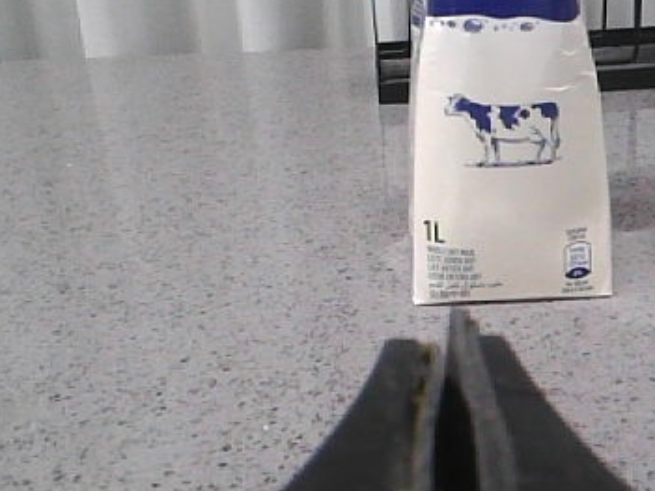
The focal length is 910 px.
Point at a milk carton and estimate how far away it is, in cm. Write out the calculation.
Position in the image: (508, 60)
Endpoints: (415, 42), (588, 42)
Span in the image = 588 - 415 = 173 px
True span: about 5.7 cm
Distance from the camera = focal length * true span / span in the image = 910 * 5.7 / 173 = 30.0 cm
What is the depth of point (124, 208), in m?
0.449
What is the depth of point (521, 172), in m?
0.313
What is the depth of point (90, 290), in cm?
36.8
